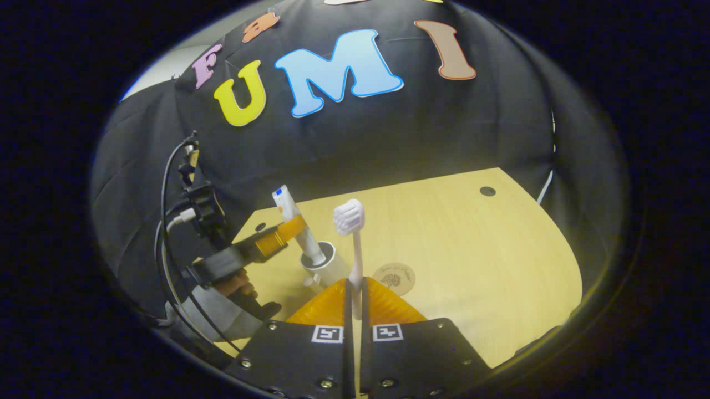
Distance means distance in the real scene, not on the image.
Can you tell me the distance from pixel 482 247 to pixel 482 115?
47.3 centimetres

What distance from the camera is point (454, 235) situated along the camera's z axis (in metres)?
0.383

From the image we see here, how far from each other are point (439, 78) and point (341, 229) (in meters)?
0.573

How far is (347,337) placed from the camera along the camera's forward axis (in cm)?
6.2

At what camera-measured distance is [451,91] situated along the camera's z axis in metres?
0.382

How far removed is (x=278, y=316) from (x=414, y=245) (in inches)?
15.03

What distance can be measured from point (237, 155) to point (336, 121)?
0.483m

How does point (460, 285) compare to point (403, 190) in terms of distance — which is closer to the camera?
point (460, 285)

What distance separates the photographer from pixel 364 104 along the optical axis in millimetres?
460

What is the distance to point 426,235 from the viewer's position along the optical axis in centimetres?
41.5

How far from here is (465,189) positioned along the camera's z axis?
1.649 ft

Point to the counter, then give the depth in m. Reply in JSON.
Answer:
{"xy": [471, 249], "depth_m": 0.332}

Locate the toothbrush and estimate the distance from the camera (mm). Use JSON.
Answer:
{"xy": [357, 271], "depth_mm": 138}

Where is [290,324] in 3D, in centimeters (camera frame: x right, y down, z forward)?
(-3.3, 6.8, 6.5)

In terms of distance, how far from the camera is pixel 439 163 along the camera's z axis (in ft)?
1.838

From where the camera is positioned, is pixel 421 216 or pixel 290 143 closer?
pixel 421 216

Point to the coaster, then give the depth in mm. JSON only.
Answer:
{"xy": [395, 277], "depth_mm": 344}

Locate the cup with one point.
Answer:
[324, 265]

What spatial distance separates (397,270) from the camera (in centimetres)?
35.8

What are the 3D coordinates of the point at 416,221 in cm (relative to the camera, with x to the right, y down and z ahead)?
(16.5, 5.4, 46.3)

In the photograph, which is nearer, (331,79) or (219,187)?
(331,79)
